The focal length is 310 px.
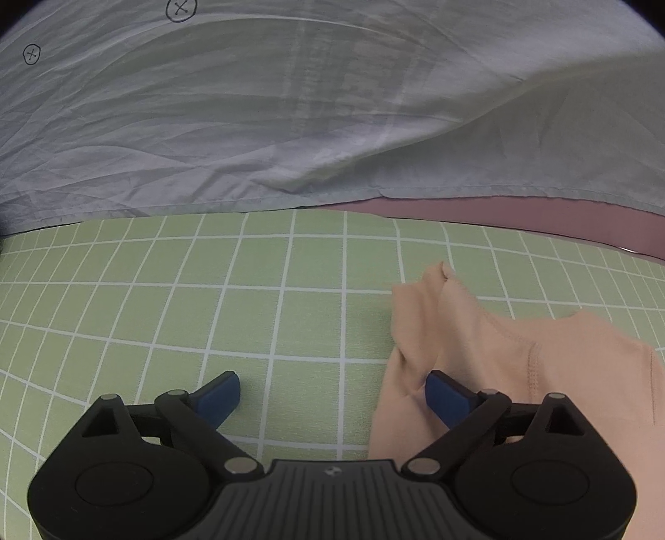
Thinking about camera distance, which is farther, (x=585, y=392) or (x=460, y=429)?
(x=585, y=392)

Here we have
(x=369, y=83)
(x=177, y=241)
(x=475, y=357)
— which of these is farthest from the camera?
(x=177, y=241)

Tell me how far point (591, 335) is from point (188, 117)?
342 millimetres

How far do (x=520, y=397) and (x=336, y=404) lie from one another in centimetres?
9.6

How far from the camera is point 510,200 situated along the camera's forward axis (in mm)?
220

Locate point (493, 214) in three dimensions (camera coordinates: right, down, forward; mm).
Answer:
(135, -74, 226)

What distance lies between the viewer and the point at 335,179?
0.215 m

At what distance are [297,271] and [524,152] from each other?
0.205m

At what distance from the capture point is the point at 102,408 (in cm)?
7.4

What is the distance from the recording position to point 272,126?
0.194m

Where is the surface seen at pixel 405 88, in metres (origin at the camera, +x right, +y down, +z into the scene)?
(0.048, -0.140, 0.163)

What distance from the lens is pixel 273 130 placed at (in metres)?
0.196

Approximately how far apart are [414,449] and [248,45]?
25.0 centimetres

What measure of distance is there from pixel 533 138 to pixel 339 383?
237mm

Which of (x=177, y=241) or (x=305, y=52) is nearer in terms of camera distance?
(x=305, y=52)

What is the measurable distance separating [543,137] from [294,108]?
0.197m

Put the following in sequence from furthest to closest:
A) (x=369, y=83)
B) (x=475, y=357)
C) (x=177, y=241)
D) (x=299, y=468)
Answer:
(x=177, y=241) → (x=369, y=83) → (x=475, y=357) → (x=299, y=468)

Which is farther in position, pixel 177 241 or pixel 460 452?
pixel 177 241

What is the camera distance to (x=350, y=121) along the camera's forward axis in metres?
0.186

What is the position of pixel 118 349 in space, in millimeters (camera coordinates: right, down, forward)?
(-132, 29, 159)

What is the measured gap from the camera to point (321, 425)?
140 mm

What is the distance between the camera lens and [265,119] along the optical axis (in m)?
0.190

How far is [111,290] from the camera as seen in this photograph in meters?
0.185
